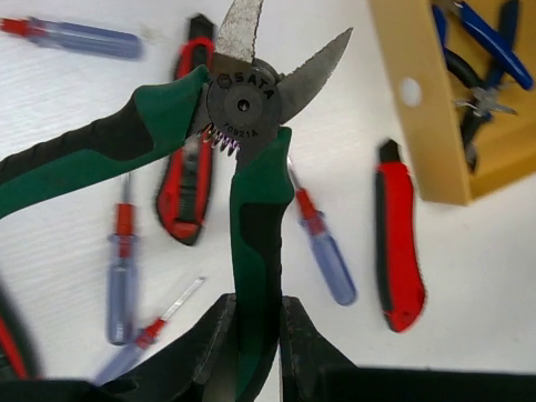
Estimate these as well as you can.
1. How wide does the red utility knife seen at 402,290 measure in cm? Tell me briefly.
Roughly 3.1 cm.
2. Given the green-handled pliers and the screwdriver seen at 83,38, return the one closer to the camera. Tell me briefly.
That's the green-handled pliers.
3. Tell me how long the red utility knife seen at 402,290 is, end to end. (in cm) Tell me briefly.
15.7 cm, roughly.
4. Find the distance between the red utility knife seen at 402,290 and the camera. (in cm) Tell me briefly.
Around 36.4 cm.
